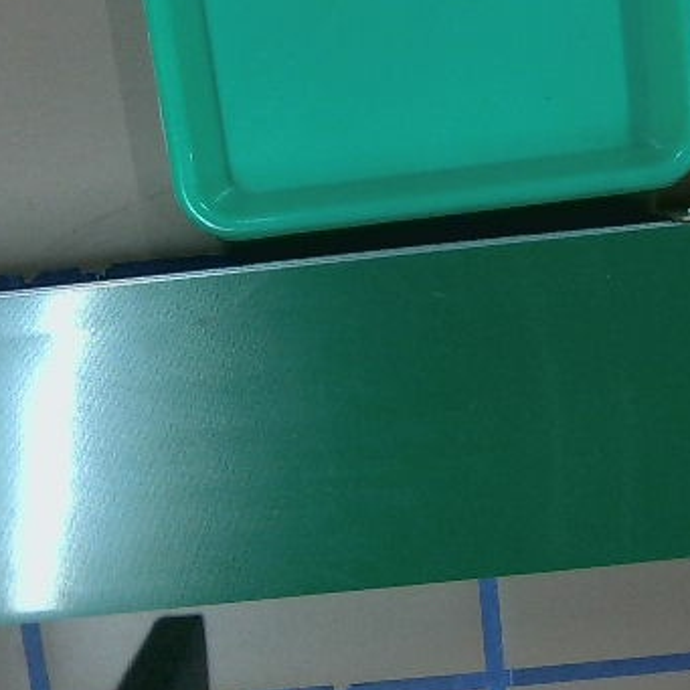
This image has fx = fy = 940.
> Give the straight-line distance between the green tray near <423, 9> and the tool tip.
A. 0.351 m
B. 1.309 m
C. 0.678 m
A
